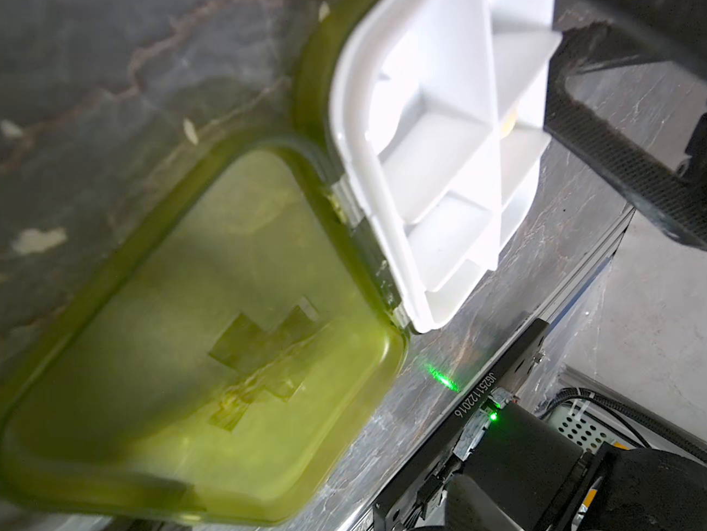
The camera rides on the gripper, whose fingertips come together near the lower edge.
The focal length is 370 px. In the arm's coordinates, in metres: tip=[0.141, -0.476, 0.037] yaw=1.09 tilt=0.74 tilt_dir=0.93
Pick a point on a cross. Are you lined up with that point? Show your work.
Cross: at (256, 369)
Where the gripper would land if lowered vertically: (264, 442)
Offset right in the image ≈ 0.000 m
Offset up in the image ≈ 0.028 m
Image right, in the arm's axes = (cos(yaw), sin(yaw)) = (cos(1.09), sin(1.09)) = (0.462, 0.887)
Image up, in the arm's axes = (-sin(yaw), cos(yaw)) = (-0.887, 0.462)
Move = offset right * image right + offset up * image up = 0.000 * (0.462, 0.887) + 0.028 * (-0.887, 0.462) = (-0.025, 0.013) m
Goal = tip + move = (0.141, -0.476) + (-0.025, 0.013) = (0.116, -0.463) m
Length of the move = sqrt((-0.025)^2 + 0.013^2) = 0.028 m
Lined up (within 0.02 m)? 0.028 >= 0.02, so no
